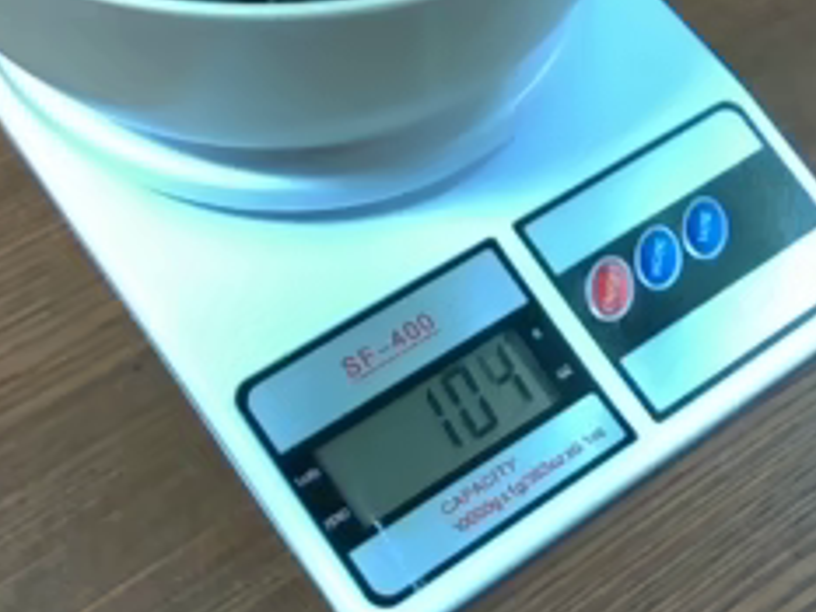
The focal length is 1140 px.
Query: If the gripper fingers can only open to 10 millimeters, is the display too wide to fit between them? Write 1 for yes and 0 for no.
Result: 1
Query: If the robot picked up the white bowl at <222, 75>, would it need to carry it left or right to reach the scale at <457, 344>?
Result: right
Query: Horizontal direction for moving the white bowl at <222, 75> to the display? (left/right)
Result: right
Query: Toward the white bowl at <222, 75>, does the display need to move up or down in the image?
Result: up
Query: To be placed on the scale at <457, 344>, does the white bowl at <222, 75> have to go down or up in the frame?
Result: down
